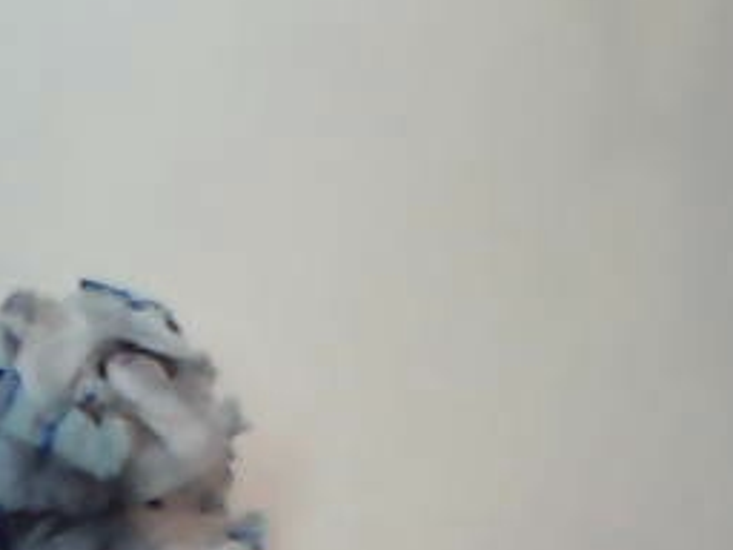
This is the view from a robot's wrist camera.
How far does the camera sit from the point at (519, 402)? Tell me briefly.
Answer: The depth of the point at (519, 402) is 0.172 m.
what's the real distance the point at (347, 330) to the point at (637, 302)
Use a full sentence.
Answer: The distance separating the point at (347, 330) and the point at (637, 302) is roughly 0.040 m.
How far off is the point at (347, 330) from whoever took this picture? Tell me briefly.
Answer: The depth of the point at (347, 330) is 0.170 m.
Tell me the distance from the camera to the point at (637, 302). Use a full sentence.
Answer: From the viewpoint of this photo, the point at (637, 302) is 0.178 m away.
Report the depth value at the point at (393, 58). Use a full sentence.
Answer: Relative to the camera, the point at (393, 58) sits at a depth of 0.180 m.
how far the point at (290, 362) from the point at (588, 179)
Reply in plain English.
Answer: Straight-line distance, the point at (290, 362) to the point at (588, 179): 0.049 m.
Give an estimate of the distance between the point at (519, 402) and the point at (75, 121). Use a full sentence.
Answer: distance from the point at (519, 402) to the point at (75, 121) is roughly 0.069 m
